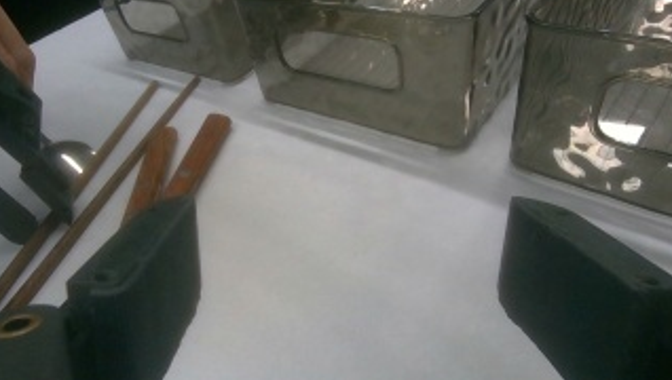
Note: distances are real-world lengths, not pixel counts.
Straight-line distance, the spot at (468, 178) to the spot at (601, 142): 6.1 centimeters.
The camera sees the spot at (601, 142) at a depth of 20.0 centimeters.
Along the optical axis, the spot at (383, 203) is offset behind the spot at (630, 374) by 16.3 centimeters.
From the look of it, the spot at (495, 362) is 17.1 centimeters from the camera.
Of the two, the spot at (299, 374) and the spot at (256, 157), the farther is the spot at (256, 157).
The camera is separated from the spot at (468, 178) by 24.0 centimeters.
